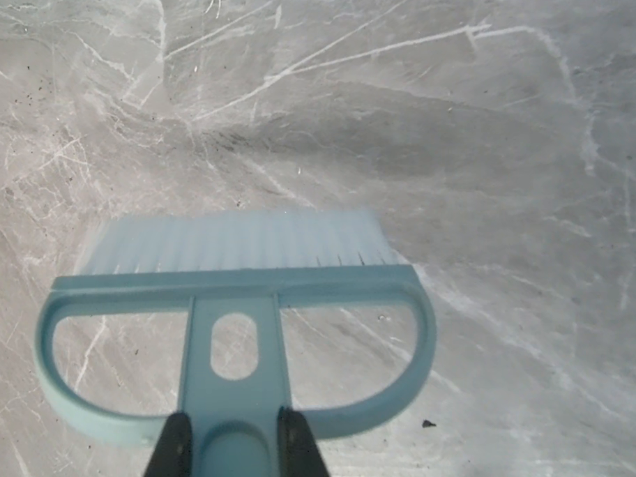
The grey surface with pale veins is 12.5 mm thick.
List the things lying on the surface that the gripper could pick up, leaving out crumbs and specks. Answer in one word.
brush
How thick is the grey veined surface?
The grey veined surface is 12.5 mm thick.
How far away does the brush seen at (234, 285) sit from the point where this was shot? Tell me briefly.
The camera is 123 mm from the brush seen at (234, 285).
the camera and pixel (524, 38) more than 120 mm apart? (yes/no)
yes
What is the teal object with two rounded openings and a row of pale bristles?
It is a hand brush, like one used for sweeping.
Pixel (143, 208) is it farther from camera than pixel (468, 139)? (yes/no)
yes
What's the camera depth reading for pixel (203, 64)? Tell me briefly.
Somewhere near 230 mm.
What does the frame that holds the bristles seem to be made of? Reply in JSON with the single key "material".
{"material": "plastic"}
